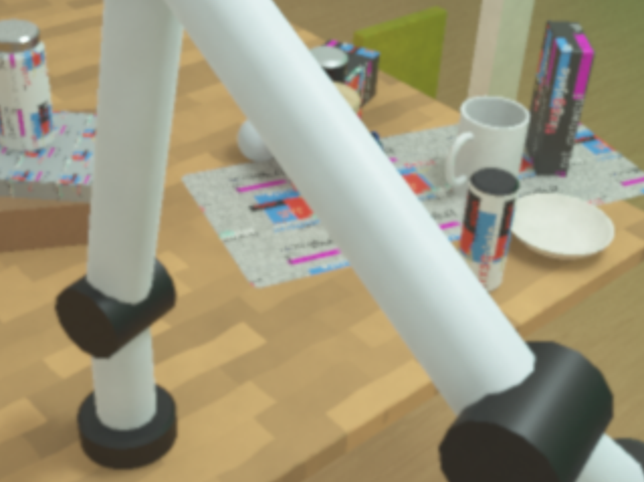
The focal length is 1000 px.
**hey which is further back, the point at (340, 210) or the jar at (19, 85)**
the jar at (19, 85)

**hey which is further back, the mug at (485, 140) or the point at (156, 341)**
the mug at (485, 140)

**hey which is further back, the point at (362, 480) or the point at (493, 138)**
the point at (362, 480)

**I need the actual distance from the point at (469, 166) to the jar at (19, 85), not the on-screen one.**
52.4 cm

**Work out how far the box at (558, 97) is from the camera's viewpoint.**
123.4 cm

